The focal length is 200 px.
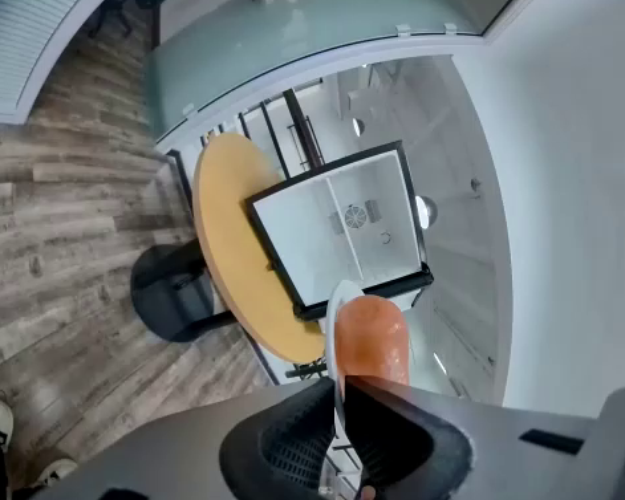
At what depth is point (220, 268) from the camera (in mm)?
417

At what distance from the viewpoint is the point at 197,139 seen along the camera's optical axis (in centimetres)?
131.7

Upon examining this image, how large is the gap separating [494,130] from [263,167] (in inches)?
60.98

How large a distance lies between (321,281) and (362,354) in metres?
0.68

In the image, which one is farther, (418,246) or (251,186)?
(251,186)

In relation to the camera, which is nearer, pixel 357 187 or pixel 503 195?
pixel 357 187

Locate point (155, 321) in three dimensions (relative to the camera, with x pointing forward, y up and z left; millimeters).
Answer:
(843, -326, 792)

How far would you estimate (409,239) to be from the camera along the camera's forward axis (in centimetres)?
61.7

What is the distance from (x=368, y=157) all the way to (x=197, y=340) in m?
1.24

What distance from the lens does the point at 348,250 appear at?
818mm

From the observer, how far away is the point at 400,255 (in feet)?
2.37

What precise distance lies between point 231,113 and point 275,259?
3.897 feet

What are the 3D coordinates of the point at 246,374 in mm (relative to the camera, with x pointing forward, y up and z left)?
(1265, -885, 506)

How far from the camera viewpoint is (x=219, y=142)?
580mm

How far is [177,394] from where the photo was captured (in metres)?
0.74

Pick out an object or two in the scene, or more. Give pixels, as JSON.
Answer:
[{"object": "plate", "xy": [332, 318]}]

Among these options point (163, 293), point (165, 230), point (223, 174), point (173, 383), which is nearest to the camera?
point (223, 174)

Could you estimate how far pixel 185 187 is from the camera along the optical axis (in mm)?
1392
